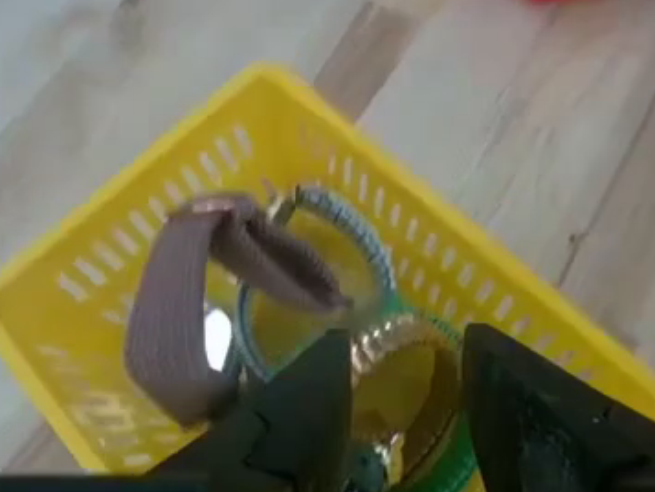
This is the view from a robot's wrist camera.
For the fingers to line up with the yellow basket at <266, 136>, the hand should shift 41 mm to the left.
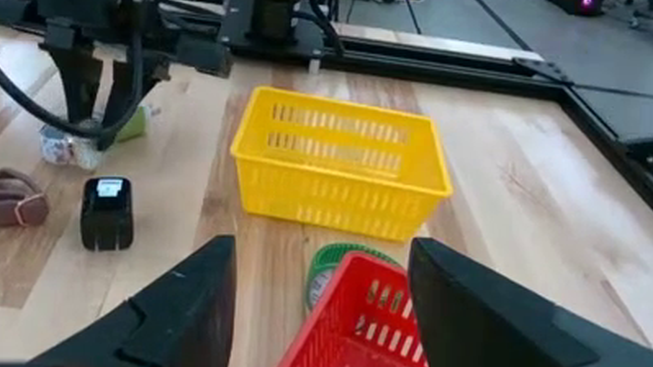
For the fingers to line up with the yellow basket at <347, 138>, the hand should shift 53 mm to the right.
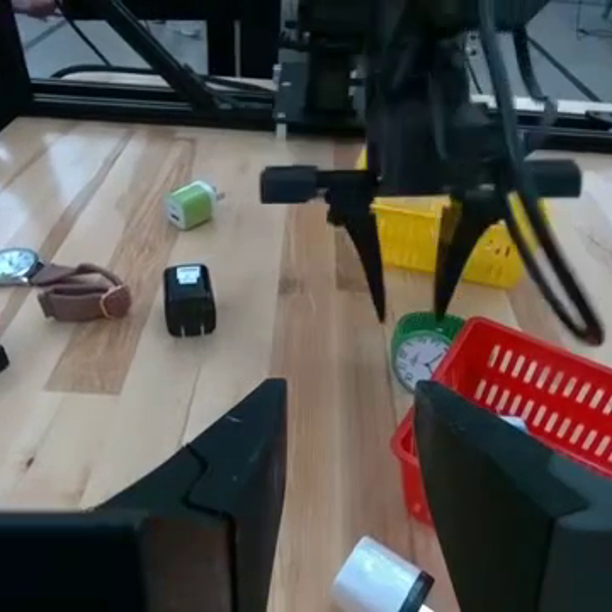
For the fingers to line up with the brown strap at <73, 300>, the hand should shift 159 mm to the left.
